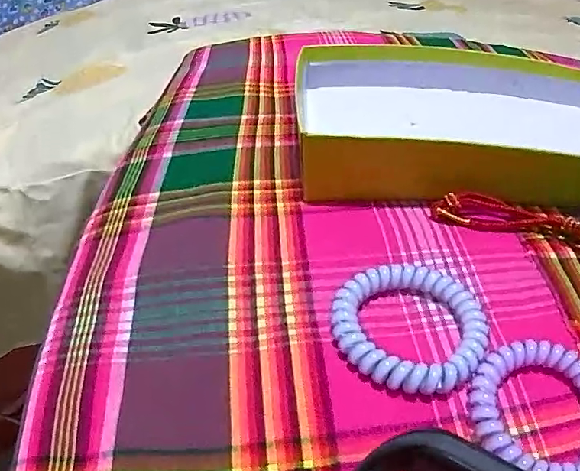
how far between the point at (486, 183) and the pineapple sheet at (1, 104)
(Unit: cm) 72.4 cm
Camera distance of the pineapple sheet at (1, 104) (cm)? 63.3 cm
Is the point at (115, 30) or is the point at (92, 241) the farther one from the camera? the point at (115, 30)
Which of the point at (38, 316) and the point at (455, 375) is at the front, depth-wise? the point at (455, 375)
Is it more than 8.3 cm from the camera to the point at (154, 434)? yep
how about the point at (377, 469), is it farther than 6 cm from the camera yep
